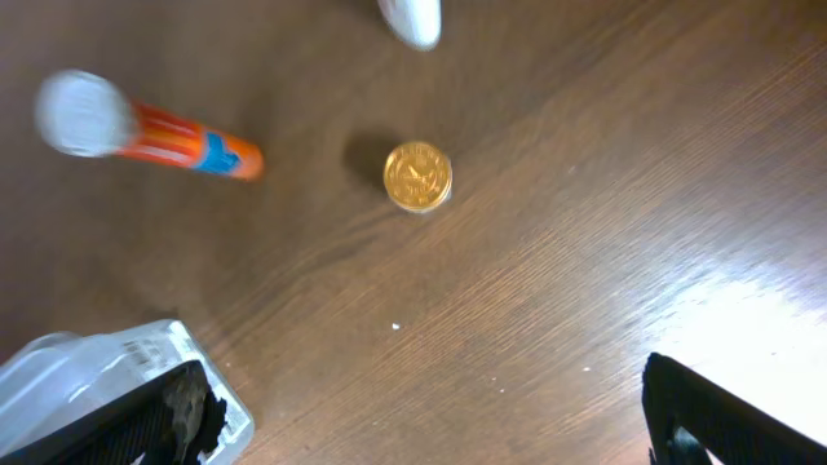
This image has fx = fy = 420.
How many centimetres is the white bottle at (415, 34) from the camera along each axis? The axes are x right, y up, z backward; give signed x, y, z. (0.4, 12.8, -27.2)
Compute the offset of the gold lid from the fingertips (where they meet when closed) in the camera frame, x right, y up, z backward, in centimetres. (0.5, 7.2, -14.8)
